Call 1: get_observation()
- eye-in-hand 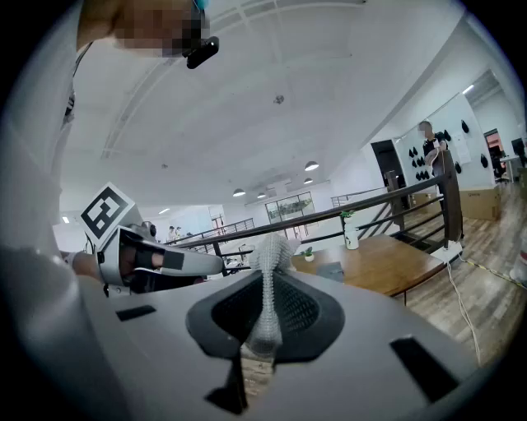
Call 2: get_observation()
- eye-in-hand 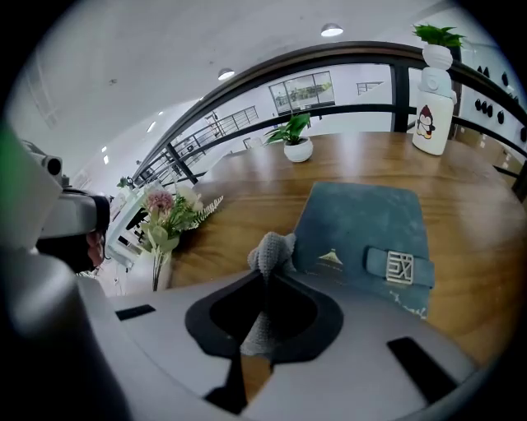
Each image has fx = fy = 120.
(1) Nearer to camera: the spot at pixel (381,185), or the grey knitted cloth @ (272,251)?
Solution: grey knitted cloth @ (272,251)
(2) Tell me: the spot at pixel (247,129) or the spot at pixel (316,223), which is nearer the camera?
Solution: spot at pixel (316,223)
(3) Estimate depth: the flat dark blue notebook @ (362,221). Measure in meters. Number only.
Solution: 0.11
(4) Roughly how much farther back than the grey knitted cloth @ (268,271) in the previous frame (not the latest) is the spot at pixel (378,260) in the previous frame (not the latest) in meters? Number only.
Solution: 0.41
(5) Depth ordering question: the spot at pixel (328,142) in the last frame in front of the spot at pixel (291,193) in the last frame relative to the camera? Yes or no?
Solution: No.
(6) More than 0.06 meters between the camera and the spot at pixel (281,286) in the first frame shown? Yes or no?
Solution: Yes.
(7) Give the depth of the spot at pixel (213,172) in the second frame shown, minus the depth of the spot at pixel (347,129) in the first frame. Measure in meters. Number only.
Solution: -2.12
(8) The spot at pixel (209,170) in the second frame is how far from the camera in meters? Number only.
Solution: 0.46
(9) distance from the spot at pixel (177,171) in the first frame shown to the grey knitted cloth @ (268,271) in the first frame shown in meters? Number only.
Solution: 4.09
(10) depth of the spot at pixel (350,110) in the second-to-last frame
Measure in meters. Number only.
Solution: 2.09
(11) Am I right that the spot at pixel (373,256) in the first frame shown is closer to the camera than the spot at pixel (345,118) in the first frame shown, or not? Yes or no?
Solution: Yes.
